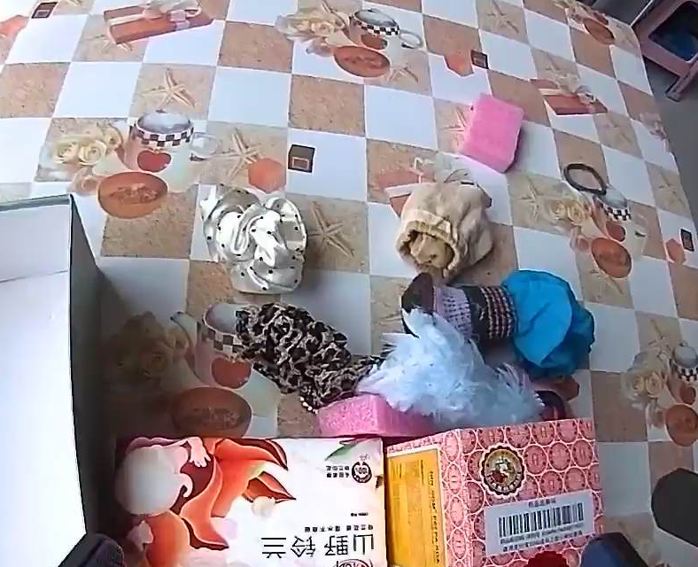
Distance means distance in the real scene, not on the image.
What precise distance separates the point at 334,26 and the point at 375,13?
0.054m

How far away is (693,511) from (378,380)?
202 mm

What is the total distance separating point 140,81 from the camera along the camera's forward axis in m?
0.423

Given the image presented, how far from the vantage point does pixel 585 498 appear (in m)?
0.226

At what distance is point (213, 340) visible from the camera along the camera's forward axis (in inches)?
14.18

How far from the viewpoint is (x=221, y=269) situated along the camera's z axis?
0.380 metres

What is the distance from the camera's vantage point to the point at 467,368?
0.966 ft

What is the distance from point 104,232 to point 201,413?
0.151 m

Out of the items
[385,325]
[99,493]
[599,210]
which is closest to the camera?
[99,493]

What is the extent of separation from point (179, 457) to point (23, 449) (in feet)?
0.411

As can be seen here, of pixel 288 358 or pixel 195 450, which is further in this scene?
pixel 288 358

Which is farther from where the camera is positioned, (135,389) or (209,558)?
(135,389)

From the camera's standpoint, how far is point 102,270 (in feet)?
1.177

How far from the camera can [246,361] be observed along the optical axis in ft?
1.183

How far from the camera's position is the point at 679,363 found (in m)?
0.468

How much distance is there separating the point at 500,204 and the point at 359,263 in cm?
15.0

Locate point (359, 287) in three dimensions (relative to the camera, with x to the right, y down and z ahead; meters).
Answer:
(0.007, 0.003, 0.403)

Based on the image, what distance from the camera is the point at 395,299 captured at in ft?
1.335

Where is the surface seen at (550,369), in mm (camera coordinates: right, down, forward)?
(144, 58, 366)

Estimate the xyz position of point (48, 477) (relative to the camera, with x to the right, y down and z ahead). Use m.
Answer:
(-0.195, 0.116, 0.294)

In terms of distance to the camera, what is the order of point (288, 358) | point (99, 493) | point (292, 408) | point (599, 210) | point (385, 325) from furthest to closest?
point (599, 210), point (385, 325), point (292, 408), point (288, 358), point (99, 493)

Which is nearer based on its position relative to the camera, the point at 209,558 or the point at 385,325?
the point at 209,558

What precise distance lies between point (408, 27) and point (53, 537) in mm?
551
